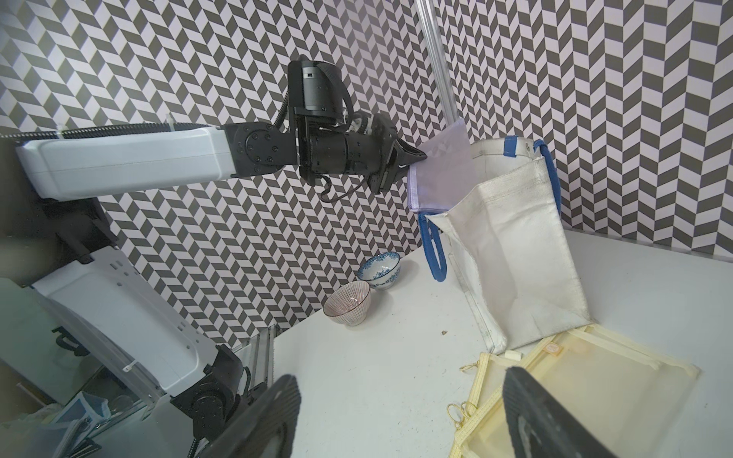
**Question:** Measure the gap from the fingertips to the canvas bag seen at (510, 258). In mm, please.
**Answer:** The canvas bag seen at (510, 258) sits 289 mm from the gripper's fingertips.

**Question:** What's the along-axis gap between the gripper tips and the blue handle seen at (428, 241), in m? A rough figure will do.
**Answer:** The fingertips would draw level with the blue handle seen at (428, 241) after a forward move of 0.27 m.

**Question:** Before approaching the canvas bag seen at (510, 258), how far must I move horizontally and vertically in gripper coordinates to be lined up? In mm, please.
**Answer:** The in-plane displacement from the gripper axis to the canvas bag seen at (510, 258) amounts to 159 mm right and 81 mm down.

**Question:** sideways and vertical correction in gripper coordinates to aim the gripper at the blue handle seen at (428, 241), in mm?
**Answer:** To line the gripper up with the blue handle seen at (428, 241) in its own frame, it should move 61 mm right and 80 mm down.

